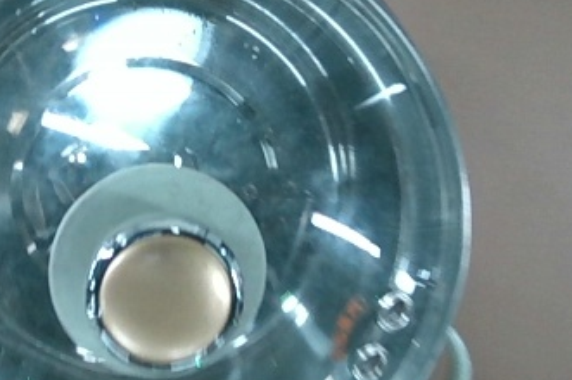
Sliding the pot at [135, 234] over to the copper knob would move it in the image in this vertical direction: down.
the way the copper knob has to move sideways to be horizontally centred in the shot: right.
